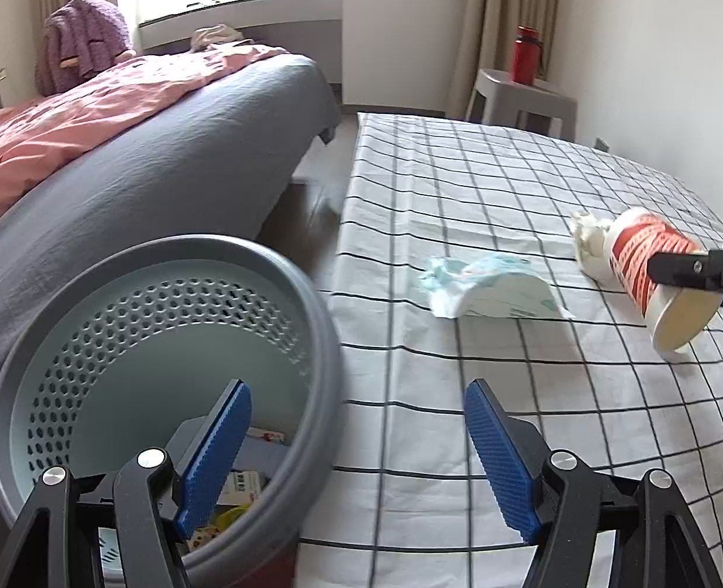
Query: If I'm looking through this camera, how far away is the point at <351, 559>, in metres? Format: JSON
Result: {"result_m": 0.129}
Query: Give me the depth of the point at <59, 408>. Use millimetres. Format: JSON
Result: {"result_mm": 215}
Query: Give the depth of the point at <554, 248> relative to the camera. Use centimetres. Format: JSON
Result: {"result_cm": 30.3}
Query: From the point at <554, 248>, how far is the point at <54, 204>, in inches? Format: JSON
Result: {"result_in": 21.3}
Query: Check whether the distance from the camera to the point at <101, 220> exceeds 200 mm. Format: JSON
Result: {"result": true}
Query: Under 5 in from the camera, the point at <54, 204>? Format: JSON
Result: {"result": false}
